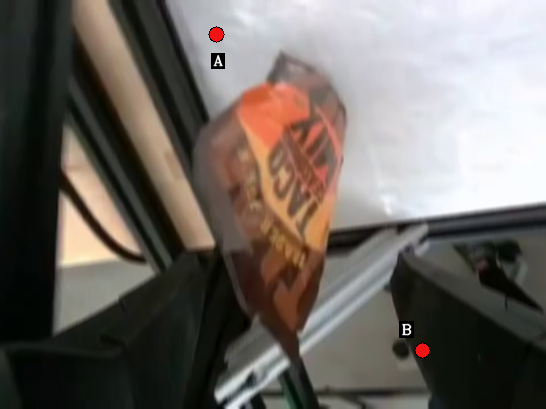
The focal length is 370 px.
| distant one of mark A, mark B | Mark A. |
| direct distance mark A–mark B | 174 millimetres. |
